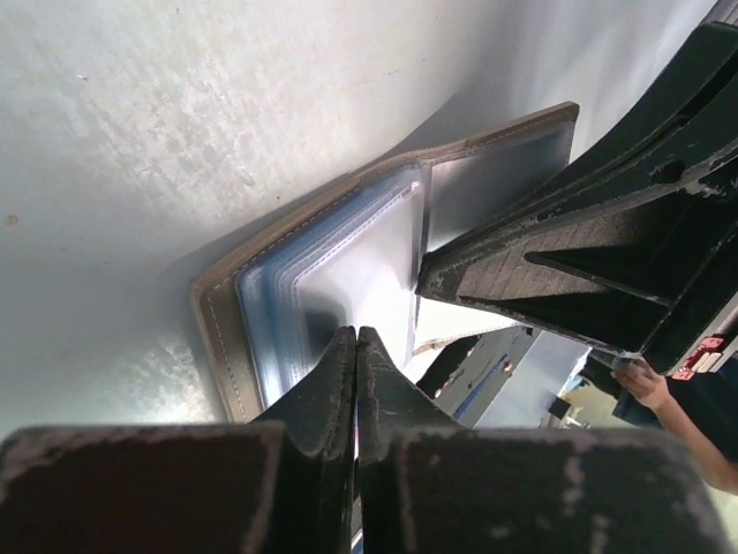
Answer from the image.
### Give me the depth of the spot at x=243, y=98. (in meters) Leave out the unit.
0.102

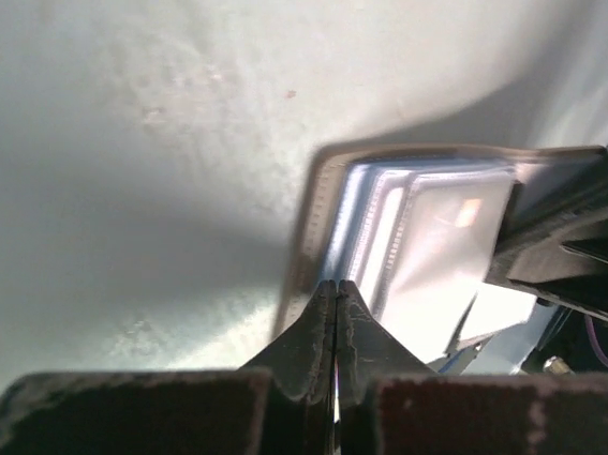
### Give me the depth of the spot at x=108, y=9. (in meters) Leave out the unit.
0.072

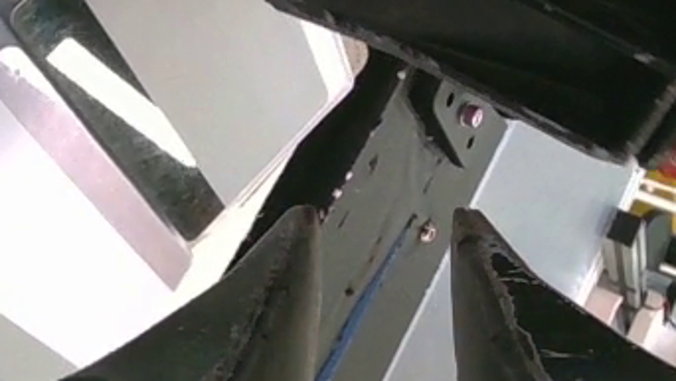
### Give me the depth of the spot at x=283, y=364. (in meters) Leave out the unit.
0.099

